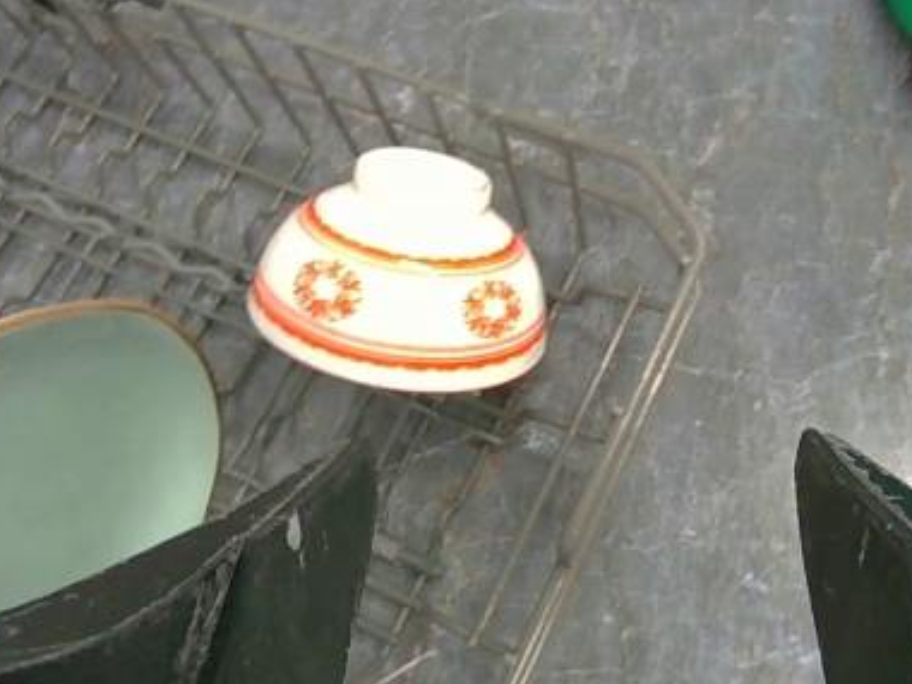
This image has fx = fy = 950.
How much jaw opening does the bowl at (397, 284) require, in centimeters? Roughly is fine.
about 10 centimeters
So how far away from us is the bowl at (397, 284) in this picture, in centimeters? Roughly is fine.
about 31 centimeters
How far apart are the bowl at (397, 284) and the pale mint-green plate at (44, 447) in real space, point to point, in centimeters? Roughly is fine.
about 12 centimeters
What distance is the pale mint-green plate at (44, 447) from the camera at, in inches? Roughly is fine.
about 12 inches
